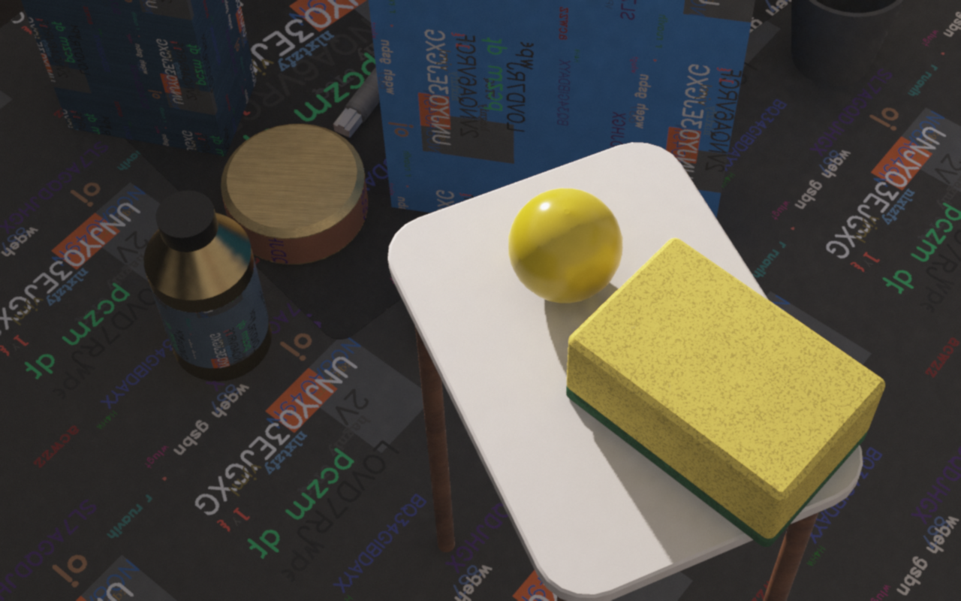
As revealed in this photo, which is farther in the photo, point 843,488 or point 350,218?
point 350,218

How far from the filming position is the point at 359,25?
1.042m

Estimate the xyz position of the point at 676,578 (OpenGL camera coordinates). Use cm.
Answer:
(10.3, -14.5, -82.6)

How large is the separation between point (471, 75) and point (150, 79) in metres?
0.212

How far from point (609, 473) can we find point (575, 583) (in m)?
0.044

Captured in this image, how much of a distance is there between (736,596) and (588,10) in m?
0.310

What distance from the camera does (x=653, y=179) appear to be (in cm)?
63.1

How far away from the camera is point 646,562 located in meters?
0.541

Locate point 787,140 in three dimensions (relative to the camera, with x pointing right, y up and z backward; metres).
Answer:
(0.192, 0.099, -0.983)

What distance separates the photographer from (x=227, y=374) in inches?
35.09

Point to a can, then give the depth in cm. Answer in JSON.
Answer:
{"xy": [296, 193], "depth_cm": 92.4}

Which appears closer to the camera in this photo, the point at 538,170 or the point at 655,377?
the point at 655,377

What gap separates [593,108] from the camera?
847 mm

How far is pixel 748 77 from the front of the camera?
1.012 meters

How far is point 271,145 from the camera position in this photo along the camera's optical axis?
0.944 meters

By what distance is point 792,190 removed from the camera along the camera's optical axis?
3.156ft

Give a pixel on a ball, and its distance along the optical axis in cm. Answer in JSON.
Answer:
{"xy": [565, 245], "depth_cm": 56.6}

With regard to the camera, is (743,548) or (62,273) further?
(62,273)

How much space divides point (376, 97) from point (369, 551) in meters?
0.305
